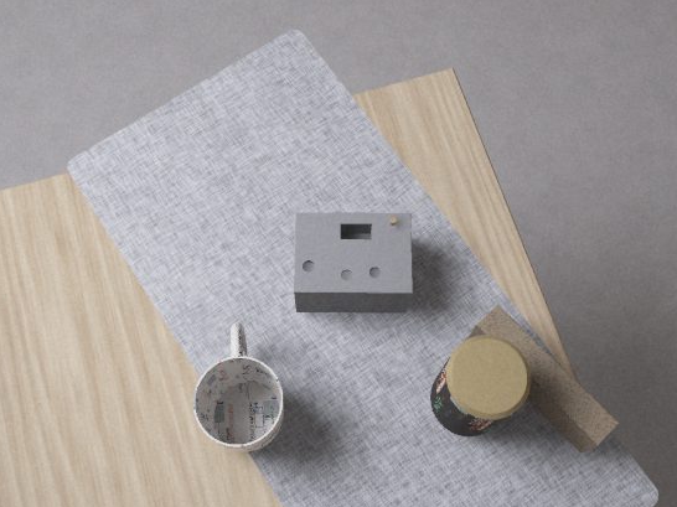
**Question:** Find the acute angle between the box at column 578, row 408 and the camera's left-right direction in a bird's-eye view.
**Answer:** about 47 degrees

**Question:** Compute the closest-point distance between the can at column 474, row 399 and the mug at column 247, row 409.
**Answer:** about 5.0 inches

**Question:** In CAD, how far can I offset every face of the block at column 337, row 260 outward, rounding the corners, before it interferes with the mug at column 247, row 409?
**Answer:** about 2.0 inches

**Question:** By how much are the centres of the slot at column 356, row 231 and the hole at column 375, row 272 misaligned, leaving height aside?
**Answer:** about 1.6 inches

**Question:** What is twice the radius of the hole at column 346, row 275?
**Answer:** about 0.4 inches

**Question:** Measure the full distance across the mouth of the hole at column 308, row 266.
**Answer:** about 0.4 inches

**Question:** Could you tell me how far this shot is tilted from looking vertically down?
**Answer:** about 18 degrees

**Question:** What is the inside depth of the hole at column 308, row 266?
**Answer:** about 0.2 inches

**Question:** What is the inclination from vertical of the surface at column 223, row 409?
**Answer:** about 89 degrees

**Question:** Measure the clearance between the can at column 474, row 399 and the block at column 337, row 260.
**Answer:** about 2.4 inches

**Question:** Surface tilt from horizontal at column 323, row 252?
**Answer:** about 0 degrees

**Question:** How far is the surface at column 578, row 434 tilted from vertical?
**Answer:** about 1 degree

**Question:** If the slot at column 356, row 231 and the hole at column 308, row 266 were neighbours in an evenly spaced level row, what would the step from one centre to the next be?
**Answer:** about 2.1 inches

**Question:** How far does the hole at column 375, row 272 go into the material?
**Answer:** about 0.2 inches

